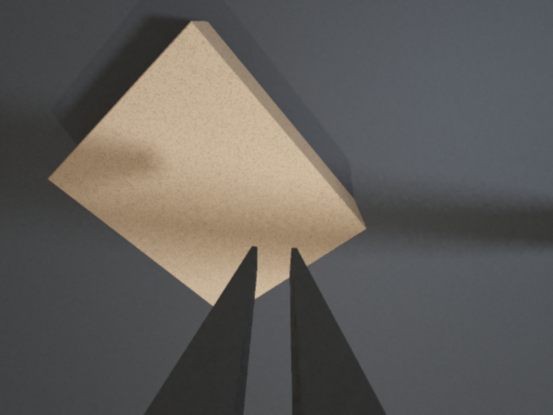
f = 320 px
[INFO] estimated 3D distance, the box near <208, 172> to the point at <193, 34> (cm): 9.1
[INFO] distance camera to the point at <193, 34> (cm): 19.7
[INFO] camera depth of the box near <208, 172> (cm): 24.2
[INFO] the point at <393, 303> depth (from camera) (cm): 37.9
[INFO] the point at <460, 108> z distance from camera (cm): 26.9
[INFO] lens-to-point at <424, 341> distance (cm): 41.1
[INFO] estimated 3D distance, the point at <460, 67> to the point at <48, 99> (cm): 33.3
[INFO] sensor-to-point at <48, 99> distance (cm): 26.8
